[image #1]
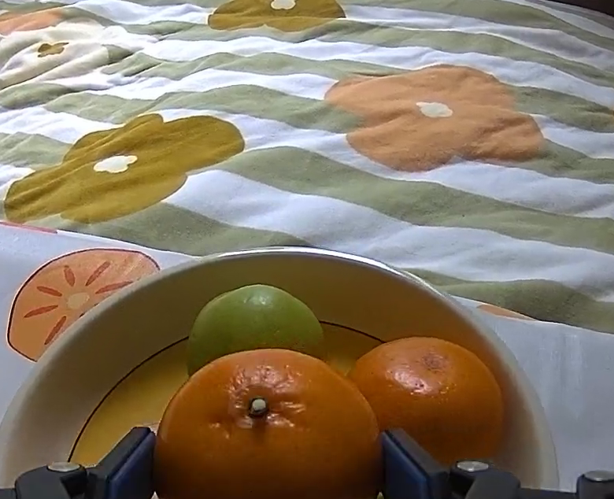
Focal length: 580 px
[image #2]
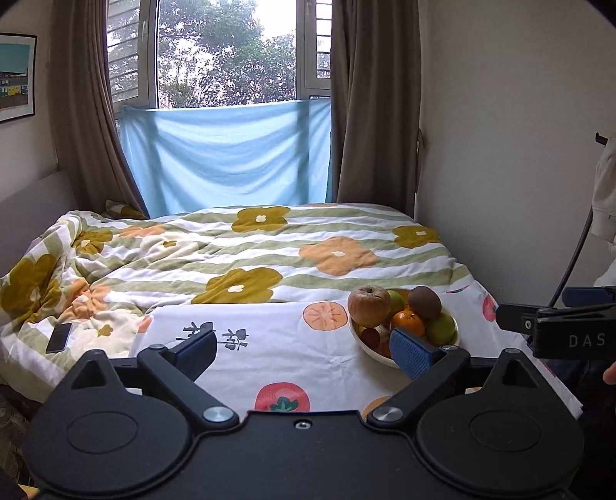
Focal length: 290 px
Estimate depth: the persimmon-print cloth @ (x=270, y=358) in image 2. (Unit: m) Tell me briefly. 0.435 meters, roughly.
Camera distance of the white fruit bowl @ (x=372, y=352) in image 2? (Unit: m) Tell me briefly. Looks like 0.398 meters.
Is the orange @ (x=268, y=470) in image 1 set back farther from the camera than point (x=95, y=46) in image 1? no
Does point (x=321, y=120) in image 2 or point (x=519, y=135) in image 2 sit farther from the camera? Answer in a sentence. Point (x=321, y=120) in image 2 is further.
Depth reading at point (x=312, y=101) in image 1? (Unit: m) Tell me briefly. Looks like 0.765 meters.
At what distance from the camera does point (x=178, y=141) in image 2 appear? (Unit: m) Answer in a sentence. It's roughly 1.471 meters from the lens.
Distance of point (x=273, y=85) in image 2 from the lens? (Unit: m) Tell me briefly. About 1.424 meters.
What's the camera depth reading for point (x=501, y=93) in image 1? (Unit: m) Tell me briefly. Around 0.772 meters.
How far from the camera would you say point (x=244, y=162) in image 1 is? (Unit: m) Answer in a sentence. That's 0.646 meters.
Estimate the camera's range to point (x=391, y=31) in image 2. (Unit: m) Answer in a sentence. I'd estimate 1.119 meters.
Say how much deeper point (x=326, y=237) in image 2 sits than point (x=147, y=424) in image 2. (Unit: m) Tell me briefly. 1.132 meters behind.
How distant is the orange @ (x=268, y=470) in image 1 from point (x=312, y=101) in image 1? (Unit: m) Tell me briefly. Best guess: 0.695 meters.
